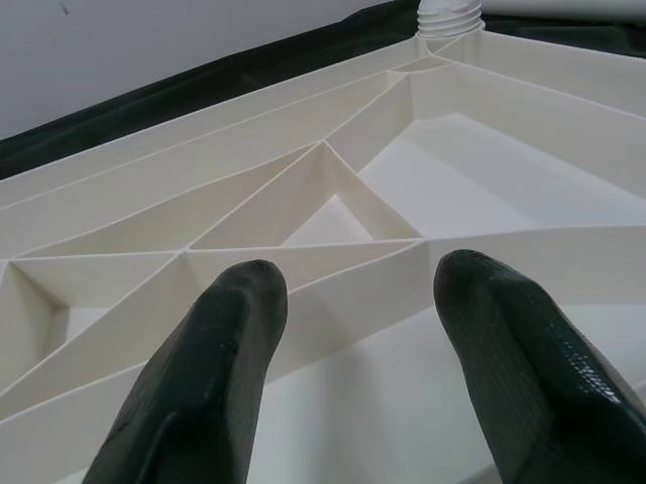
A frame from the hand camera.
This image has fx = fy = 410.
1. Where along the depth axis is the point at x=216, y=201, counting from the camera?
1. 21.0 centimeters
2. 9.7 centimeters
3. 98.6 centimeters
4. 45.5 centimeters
1.
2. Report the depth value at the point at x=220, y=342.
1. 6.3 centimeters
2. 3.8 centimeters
1.
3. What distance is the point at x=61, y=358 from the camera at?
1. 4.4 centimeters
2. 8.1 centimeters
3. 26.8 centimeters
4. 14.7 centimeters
4.
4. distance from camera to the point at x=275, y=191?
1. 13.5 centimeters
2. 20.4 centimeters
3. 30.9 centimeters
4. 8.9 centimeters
2.
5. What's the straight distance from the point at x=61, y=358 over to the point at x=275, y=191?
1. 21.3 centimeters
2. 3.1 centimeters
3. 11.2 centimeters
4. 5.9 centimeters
3.
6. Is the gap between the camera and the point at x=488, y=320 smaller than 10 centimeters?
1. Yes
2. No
1.
